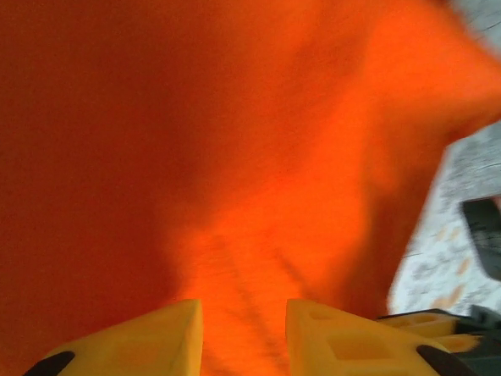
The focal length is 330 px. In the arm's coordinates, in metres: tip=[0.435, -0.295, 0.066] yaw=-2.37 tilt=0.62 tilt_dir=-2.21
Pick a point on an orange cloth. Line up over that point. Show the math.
Orange cloth: at (229, 147)
Where the gripper would land: (183, 254)
Offset right in the image ≈ 0.021 m
Offset up in the image ≈ 0.038 m
Image right, in the arm's axes = (cos(yaw), sin(yaw)) = (cos(-2.37), sin(-2.37)) = (-0.717, -0.697)
Image up, in the arm's axes = (-sin(yaw), cos(yaw)) = (0.697, -0.717)
Move = offset right · image right + offset up · image up = 0.021 · (-0.717, -0.697) + 0.038 · (0.697, -0.717) = (0.011, -0.042) m
Goal = tip + move = (0.435, -0.295) + (0.011, -0.042) = (0.446, -0.337) m
Distance to move = √(0.011² + (-0.042)²) = 0.043 m
Lined up before moving (within 0.02 m)? 0.043 ≥ 0.02, so no
